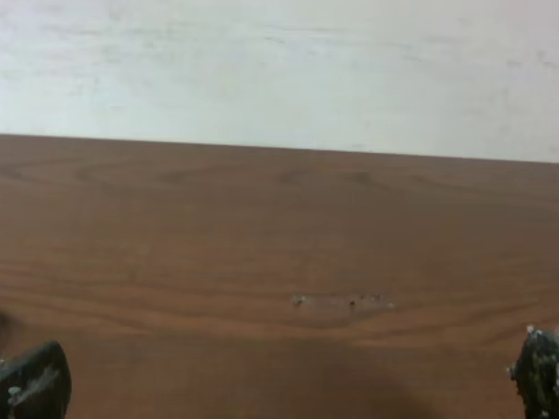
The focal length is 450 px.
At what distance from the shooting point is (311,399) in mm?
277

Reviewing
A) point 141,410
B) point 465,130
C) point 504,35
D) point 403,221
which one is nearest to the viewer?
point 141,410

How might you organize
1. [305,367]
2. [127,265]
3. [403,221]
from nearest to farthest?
[305,367] → [127,265] → [403,221]

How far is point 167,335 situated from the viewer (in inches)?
12.49

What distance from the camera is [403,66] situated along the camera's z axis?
0.561 metres

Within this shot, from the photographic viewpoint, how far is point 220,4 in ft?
1.746

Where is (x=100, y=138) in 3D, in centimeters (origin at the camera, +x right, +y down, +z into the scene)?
(-24.5, -9.7, 61.4)

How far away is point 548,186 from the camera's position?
55.4 cm

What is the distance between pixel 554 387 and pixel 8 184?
1.798 ft

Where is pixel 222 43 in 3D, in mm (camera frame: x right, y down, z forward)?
(-69, -203, 553)

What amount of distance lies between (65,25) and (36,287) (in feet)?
1.154

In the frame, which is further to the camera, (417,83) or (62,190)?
(417,83)

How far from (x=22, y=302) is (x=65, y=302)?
0.031m

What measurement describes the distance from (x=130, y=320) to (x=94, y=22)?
39.3 centimetres

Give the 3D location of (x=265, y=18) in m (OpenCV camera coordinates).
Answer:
(-0.016, -0.228, 0.538)

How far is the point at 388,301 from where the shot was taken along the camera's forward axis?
14.18 inches

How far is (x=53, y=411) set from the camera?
0.294 ft

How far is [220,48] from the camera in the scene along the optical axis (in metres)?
0.555

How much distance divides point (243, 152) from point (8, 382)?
0.533 meters

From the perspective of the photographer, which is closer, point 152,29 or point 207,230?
point 207,230

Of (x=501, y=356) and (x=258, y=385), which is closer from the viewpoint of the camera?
(x=258, y=385)

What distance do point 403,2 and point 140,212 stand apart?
385 millimetres

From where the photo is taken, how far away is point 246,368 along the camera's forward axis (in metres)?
0.295
